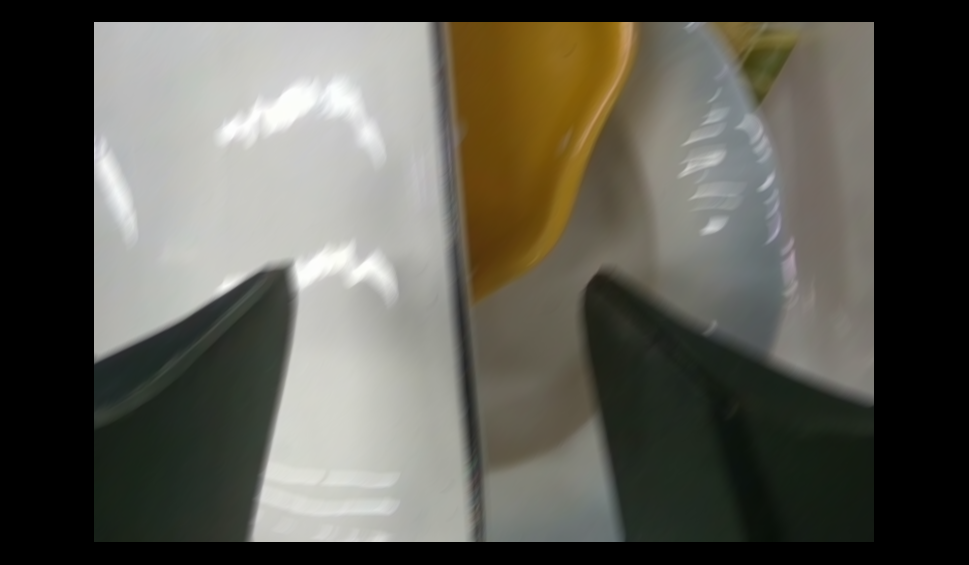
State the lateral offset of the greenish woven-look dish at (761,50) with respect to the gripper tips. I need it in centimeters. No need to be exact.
Right: 10 cm.
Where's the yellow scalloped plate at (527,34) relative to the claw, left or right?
Right.
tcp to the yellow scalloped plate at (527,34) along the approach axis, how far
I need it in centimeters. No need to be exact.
Roughly 6 cm.
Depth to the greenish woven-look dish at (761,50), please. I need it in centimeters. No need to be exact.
Roughly 20 cm.
